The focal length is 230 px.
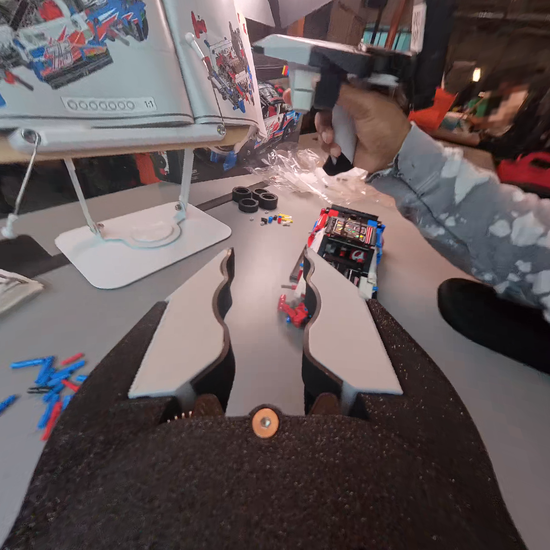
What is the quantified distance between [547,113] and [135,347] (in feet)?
13.66

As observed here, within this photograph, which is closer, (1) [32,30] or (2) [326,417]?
(2) [326,417]

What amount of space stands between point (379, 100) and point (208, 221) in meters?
0.32

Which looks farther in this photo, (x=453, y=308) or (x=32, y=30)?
(x=453, y=308)

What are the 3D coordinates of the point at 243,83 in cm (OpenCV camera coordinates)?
(-4.5, -27.0, 32.5)

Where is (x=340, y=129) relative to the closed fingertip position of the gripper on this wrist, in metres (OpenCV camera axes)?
(0.080, -0.165, 0.132)

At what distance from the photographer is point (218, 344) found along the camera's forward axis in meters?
0.07

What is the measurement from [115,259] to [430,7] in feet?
1.43

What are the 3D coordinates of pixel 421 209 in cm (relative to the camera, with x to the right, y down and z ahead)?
(18.4, -8.2, 28.9)

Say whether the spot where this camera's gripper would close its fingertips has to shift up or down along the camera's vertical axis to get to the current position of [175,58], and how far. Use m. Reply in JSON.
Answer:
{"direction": "up", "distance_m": 0.225}

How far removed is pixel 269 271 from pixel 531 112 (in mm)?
4145

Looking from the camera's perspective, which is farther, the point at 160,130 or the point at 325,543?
the point at 160,130

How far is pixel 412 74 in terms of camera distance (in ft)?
0.75

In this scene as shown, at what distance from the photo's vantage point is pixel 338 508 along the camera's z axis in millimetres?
40

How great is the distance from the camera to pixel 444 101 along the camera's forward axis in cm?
211.4

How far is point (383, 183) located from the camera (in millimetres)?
297

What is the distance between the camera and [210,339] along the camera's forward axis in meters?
0.08

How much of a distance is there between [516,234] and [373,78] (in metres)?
0.23

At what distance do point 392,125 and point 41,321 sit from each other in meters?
0.43

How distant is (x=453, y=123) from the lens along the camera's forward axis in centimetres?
243.8

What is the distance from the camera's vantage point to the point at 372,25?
4.60m

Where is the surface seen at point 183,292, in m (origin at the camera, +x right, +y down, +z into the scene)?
(-0.039, 0.007, 0.098)

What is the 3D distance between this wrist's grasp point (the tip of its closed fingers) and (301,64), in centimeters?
22.1

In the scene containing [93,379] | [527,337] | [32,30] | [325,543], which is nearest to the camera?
[325,543]

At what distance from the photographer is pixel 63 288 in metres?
0.28

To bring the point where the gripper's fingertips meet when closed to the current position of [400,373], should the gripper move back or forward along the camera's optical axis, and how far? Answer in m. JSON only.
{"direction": "back", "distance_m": 0.086}

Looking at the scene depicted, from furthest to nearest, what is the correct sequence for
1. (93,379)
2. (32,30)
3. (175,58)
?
(175,58) > (32,30) > (93,379)
